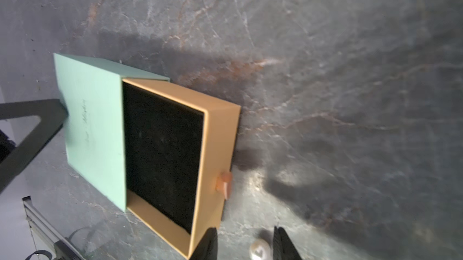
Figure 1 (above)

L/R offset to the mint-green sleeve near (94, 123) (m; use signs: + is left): 0.10
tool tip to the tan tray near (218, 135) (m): 0.05
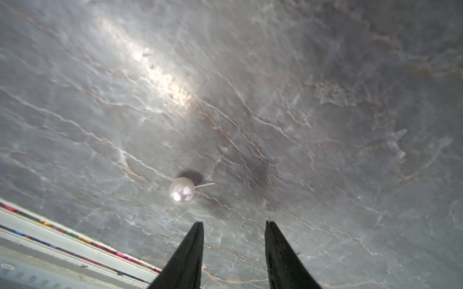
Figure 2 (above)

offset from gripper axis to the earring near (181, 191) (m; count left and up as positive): (0.03, 0.03)
